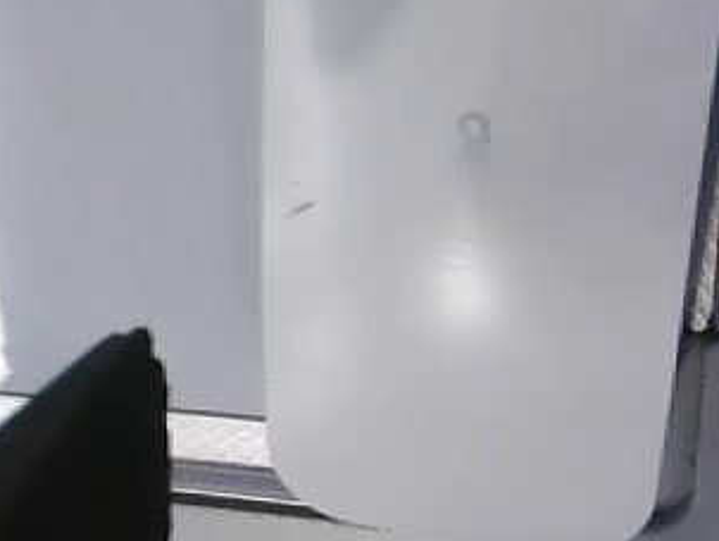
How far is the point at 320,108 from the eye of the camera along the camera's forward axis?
16.2 cm

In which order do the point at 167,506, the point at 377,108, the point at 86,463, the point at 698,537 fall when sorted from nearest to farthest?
the point at 86,463 → the point at 167,506 → the point at 377,108 → the point at 698,537

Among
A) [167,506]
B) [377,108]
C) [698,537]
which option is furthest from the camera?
[698,537]

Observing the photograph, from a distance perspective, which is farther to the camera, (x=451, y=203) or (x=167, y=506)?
(x=451, y=203)

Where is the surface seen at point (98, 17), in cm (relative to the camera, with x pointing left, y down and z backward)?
(4.4, -4.3, -20.2)

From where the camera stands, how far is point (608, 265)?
0.534 feet

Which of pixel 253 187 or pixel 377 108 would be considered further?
pixel 253 187

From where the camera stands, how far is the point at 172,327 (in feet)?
0.729

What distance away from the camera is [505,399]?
175mm

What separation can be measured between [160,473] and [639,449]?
0.081 m

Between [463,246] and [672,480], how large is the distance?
0.062 m

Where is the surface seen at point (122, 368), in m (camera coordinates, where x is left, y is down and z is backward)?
(0.021, 0.009, -0.111)

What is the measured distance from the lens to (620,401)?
0.564 ft

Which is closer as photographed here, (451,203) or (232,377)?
(451,203)

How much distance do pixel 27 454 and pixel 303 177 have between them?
0.077 m

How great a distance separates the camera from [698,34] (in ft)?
0.484

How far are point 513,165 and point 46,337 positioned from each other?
110 mm

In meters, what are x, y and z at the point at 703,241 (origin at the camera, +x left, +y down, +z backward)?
(-0.054, -0.004, -0.180)

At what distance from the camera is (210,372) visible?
0.223 metres

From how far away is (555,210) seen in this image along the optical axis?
0.527ft

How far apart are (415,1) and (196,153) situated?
0.067 meters

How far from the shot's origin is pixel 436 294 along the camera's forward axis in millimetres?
170

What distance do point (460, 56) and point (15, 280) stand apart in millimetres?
110
